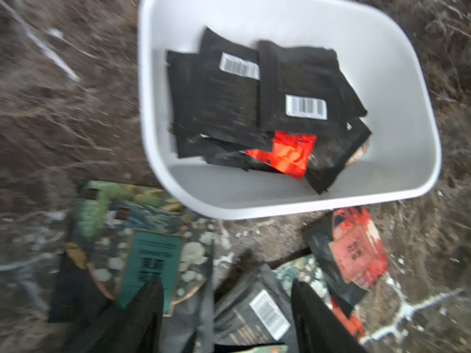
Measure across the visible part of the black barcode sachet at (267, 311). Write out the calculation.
Physical size ≈ 4.0 cm
Endpoints: (256, 295), (284, 334)
Apparent size = √((284 - 256)² + (334 - 295)²) = 48 px
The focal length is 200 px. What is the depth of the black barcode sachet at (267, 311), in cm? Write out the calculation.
Depth = focal length · physical size / apparent size = 200 · 4.0 / 48 = 16.7 cm
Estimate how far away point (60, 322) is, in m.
0.134
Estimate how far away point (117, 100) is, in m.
0.171
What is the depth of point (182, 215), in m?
0.157
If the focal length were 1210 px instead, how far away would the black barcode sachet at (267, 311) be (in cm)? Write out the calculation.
Depth = focal length · physical size / apparent size = 1210 · 4.0 / 48 = 100.8 cm
